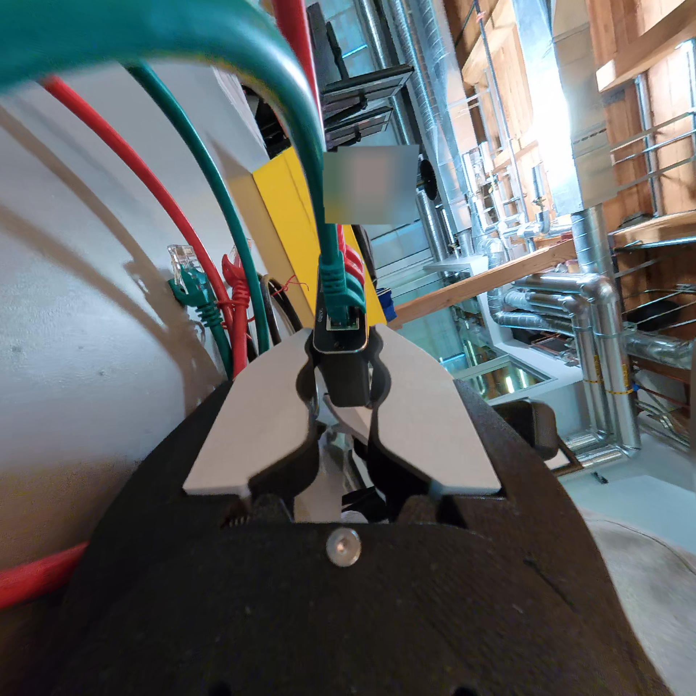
| the small dark switch @ (340, 340) camera range | 116 millimetres |
| which farther the spot at (9, 382) or the white table @ (75, 301) | the white table @ (75, 301) |
| distance from the white table @ (75, 301) to the small dark switch @ (340, 340) | 86 millimetres |
| the spot at (31, 452) depth (from camera) | 67 millimetres |
| range to the spot at (110, 89) | 152 millimetres |
| the spot at (115, 68) observed depth | 164 millimetres |
| the spot at (691, 60) depth | 1948 millimetres |
| nearer the camera, the spot at (385, 46) or the spot at (131, 8) | the spot at (131, 8) |
